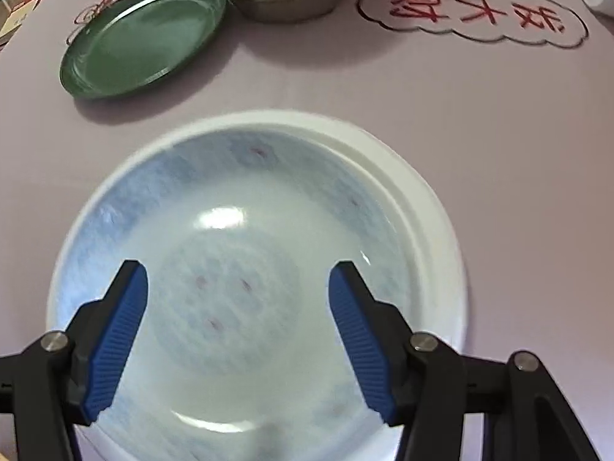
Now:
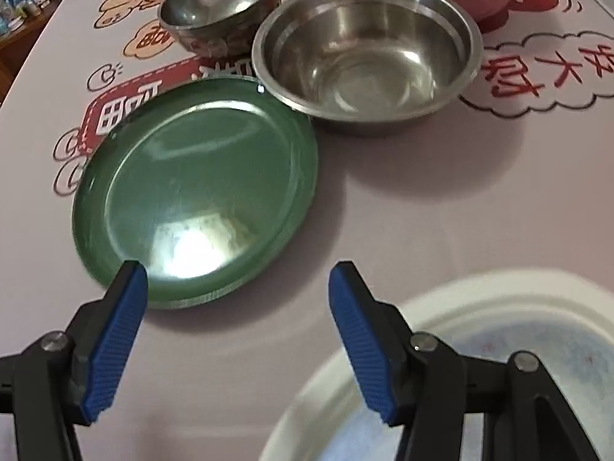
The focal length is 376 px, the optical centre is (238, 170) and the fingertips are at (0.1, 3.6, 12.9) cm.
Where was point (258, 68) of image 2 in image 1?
out of view
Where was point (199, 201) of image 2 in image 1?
[140, 51]
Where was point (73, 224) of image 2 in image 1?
[62, 57]
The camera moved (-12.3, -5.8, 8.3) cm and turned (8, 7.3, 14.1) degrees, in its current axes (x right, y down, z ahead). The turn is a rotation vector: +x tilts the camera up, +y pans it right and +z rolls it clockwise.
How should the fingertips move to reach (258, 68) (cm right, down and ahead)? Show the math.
Same point in image 1: out of view, so can't triangulate
Depth by eye ≈ 22.9 cm
Right of the camera ≈ 1.2 cm
Down from the camera ≈ -6.4 cm
From the fingertips = (right, down, depth) - fingertips = (1.2, -6.4, 22.9) - (0.1, 3.6, 12.9) = (1.1, -10.0, 10.0) cm
Is that point where the fingertips would close? no
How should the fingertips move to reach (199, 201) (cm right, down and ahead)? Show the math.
Same point in image 1: (140, 51)
Lens distortion: small
With the camera's turn undone = (140, 51) rotated by (-8, -7.3, -14.1) degrees = (70, 136)
Parallax in x = 70 - 199 = -129 px
Pixels from centre = 70 - 238 = -168 px
Depth = (focal length · move right - pixels from centre · move ahead) / parallax = (376 · (-12.3) - (-168) · 8.3) / (-129) = (-4624.8 - (-1394.4)) / (-129) = -3230.4 / (-129) = 25.0 cm
Right of the camera = (x - centre x) · depth / focal length = (199 - 238) · 25.0 / 376 = -2.6 cm
Down from the camera = (y - centre y) · depth / focal length = (201 - 170) · 25.0 / 376 = 2.1 cm
From the fingertips = (right, down, depth) - fingertips = (-2.6, 2.1, 25.0) - (0.1, 3.6, 12.9) = (-2.7, -1.5, 12.1) cm
Is that point where the fingertips would close? no
